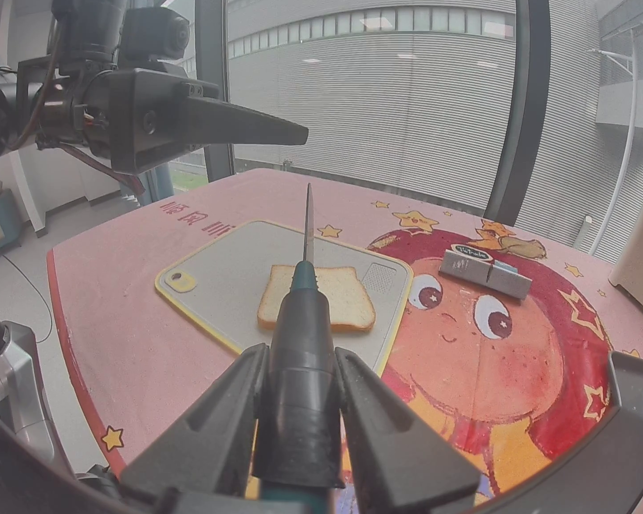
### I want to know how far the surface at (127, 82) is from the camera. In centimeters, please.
Around 6.1 centimeters.

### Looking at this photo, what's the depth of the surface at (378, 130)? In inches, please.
Around 33.2 inches.

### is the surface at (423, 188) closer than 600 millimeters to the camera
No.

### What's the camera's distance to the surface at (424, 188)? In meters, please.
Around 0.869 meters.

